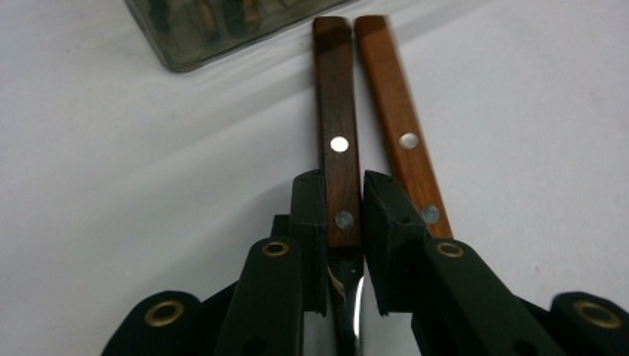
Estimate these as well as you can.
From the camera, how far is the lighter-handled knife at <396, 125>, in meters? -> 0.12 metres.
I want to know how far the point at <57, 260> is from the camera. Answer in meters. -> 0.11 metres.
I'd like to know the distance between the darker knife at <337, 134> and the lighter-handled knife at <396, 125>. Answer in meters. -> 0.03 metres.
